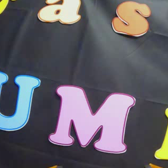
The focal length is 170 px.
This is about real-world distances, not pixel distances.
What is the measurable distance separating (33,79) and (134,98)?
51.9 cm

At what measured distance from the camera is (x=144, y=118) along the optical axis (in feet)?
2.60

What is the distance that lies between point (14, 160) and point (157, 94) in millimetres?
840

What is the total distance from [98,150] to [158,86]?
47.2 cm

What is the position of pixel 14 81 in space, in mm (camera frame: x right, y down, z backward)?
(-366, -19, -869)

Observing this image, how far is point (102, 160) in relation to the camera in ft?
2.46

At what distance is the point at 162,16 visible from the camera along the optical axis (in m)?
0.95

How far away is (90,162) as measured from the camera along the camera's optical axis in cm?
75.1

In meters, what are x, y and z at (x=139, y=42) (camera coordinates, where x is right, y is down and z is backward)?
(0.301, -0.270, -0.906)

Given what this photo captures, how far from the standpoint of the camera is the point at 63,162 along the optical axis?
2.482ft

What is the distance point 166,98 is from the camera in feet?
2.67

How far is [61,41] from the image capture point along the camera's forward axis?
0.92m

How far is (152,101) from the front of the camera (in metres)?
0.81

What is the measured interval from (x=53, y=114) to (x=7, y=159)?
1.284 feet

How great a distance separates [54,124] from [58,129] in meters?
0.04

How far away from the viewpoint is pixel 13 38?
36.92 inches

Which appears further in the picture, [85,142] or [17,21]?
[17,21]

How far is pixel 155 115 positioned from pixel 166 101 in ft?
0.34

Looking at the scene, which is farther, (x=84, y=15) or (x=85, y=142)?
(x=84, y=15)

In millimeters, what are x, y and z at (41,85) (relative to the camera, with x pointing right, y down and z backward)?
(-219, 6, -858)
